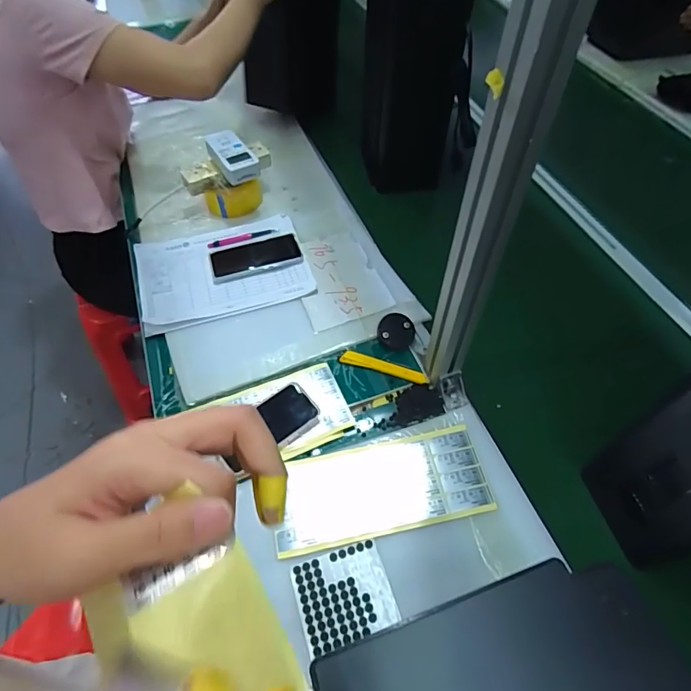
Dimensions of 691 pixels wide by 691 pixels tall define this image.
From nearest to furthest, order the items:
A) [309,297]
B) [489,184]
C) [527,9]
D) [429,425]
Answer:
[527,9] < [489,184] < [429,425] < [309,297]

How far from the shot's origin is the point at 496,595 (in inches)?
8.88

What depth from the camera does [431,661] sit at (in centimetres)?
21.3

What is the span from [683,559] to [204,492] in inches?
24.51

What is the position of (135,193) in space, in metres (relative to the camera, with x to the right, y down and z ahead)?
(-0.444, -0.321, 0.990)

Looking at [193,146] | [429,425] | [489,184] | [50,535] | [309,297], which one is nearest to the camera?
[50,535]

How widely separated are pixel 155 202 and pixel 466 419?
75.2 centimetres

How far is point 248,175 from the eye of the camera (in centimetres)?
84.8

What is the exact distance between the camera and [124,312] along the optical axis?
117.7 centimetres

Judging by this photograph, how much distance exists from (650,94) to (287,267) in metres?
1.059

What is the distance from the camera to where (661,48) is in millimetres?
1358

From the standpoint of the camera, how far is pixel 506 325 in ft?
2.797

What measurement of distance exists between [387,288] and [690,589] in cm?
57.2

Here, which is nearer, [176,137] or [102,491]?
[102,491]

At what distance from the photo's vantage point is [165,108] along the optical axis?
1.186 meters

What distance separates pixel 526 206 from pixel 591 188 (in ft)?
1.597

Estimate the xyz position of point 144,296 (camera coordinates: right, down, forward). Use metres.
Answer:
(-0.350, -0.085, 0.814)

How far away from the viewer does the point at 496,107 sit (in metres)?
0.369

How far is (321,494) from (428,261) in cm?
79.1

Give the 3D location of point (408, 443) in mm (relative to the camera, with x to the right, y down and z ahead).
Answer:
(88, 137, 640)

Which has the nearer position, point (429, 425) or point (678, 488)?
point (678, 488)

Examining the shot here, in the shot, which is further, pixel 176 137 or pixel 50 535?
pixel 176 137

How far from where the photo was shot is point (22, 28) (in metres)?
0.790
